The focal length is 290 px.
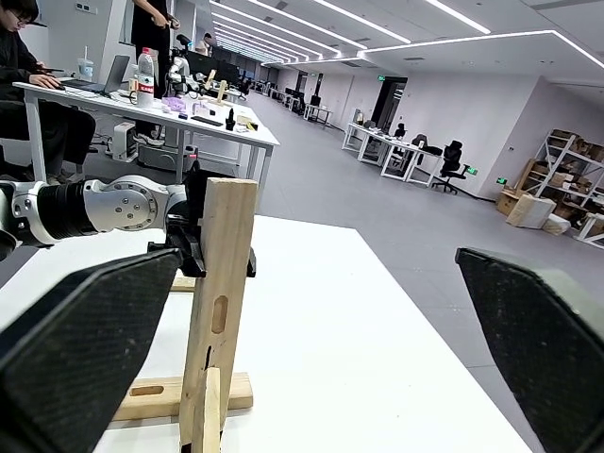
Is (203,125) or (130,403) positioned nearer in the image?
(130,403)

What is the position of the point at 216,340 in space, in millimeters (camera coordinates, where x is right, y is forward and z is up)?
(-81, 243, -85)

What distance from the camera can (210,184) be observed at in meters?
0.21

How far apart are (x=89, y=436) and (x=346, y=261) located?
0.69 meters

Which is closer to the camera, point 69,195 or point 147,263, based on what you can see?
point 147,263

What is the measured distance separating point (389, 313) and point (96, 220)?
1.660 feet

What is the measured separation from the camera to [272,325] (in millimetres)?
473

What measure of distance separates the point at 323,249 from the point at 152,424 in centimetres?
52.7

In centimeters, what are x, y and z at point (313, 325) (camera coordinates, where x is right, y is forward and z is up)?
(0.3, 49.9, -14.8)

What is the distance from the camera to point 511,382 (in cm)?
7.0

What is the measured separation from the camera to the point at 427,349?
52.0cm

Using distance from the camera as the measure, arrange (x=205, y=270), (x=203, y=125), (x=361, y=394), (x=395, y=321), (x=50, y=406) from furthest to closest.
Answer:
(x=203, y=125) > (x=395, y=321) > (x=361, y=394) > (x=205, y=270) > (x=50, y=406)

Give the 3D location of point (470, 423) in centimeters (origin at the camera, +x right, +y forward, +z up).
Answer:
(22.4, 40.6, -26.0)

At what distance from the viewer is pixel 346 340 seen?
48.7cm

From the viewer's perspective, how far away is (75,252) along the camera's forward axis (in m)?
0.49

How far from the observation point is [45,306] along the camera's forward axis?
0.161 feet

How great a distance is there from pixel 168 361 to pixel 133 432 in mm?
87

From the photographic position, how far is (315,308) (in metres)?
0.54

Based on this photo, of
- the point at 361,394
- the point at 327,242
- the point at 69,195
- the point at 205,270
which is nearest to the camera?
the point at 205,270

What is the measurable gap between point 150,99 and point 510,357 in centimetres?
214.0

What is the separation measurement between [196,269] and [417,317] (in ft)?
1.67

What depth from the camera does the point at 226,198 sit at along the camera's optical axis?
21.2cm

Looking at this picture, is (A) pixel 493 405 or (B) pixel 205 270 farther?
(A) pixel 493 405
